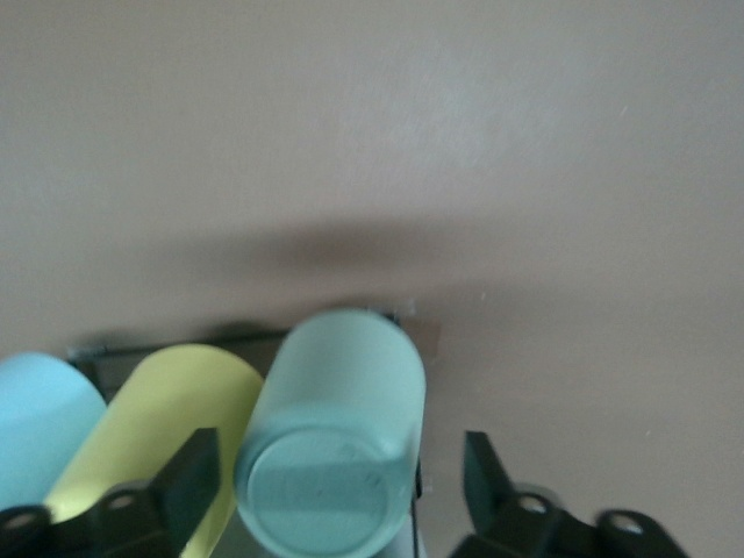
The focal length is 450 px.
To line up with the yellow cup at (152, 424), the gripper must shift left.
The sideways correction needed to align the end effector with the light blue cup at (41, 412) is 138mm left.
For the arm to point straight at the yellow cup at (152, 424), its up/down shift in the gripper's own frame is 4mm up.
The approach-axis offset between the TCP and the yellow cup at (152, 424) is 9mm.
Moving straight along its axis, the tool tip reaches the level of the light blue cup at (41, 412) after 37mm.
The gap from the gripper tips to the pale mint green cup at (338, 455) is around 22mm.
